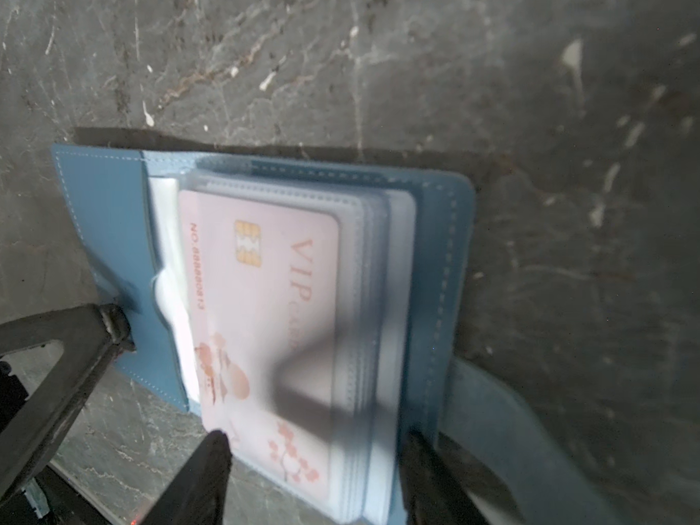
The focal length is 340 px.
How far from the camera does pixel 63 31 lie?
119mm

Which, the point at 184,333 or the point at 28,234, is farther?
the point at 28,234

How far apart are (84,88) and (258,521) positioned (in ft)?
0.60

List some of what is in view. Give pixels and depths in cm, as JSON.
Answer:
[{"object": "pink-white credit card", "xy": [261, 285], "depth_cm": 9.2}]

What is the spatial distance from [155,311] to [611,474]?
14.4 cm

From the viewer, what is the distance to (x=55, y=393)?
0.12m

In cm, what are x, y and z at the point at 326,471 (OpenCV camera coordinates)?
(-0.7, 5.6, 10.1)

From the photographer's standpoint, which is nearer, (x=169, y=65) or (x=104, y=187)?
(x=169, y=65)

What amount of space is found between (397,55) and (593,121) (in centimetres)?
3.9

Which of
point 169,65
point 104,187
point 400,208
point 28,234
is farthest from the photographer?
point 28,234

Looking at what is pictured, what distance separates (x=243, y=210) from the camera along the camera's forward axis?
0.287ft

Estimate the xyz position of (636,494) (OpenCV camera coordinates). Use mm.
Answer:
(59, 45, 80)

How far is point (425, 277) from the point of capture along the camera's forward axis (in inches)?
3.21

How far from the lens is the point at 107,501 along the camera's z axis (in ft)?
0.76

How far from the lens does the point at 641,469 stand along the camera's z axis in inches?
3.07

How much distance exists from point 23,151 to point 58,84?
0.179 feet

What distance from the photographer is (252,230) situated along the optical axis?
8.8cm

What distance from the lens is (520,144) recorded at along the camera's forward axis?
7.0cm
